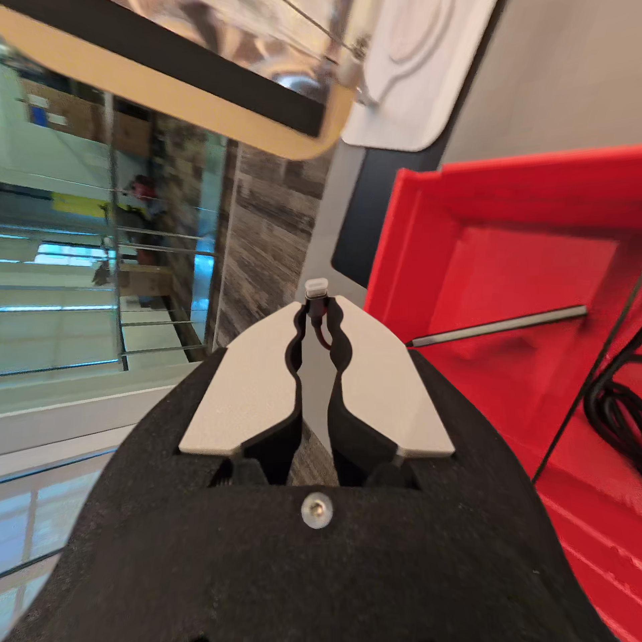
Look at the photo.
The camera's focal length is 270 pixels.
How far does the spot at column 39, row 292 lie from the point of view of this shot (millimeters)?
About 4305 millimeters.
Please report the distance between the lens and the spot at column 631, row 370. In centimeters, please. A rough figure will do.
About 19 centimeters.
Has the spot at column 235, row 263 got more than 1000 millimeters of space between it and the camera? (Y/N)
Y.
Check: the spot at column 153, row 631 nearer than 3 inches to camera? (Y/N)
Y.
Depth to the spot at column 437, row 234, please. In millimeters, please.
About 253 millimeters.
